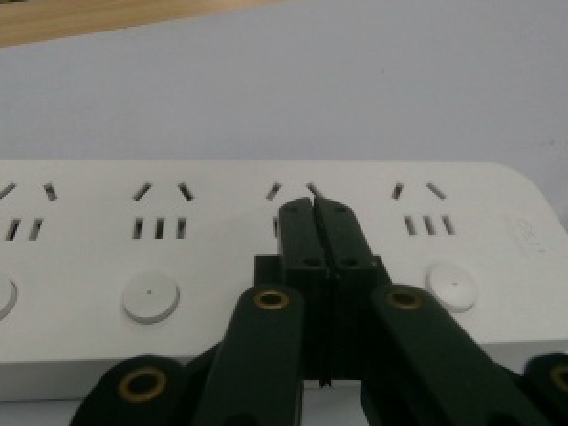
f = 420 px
What is the depth value of the spot at (555, 295)?
[a] 0.200 m
[b] 0.122 m
[c] 0.329 m
b
Farther one, the spot at (56, 16) or the spot at (23, 73)?
[a] the spot at (23, 73)
[b] the spot at (56, 16)
b
what is distance of the spot at (159, 48) to the camera
[a] 0.234 m
[b] 0.421 m
a
Please report the distance between the lens and the spot at (10, 289).
[a] 0.104 m
[b] 0.166 m
a
How far into the scene is the spot at (528, 218), counting from the camera?
[a] 0.066 m
[b] 0.139 m
b
How far away does the spot at (358, 4) sit from the point where this was shot?
[a] 0.145 m
[b] 0.073 m
[c] 0.287 m
c
Could you work out the distance between the spot at (23, 73) and the spot at (555, 295)?
[a] 0.163 m
[b] 0.250 m
b
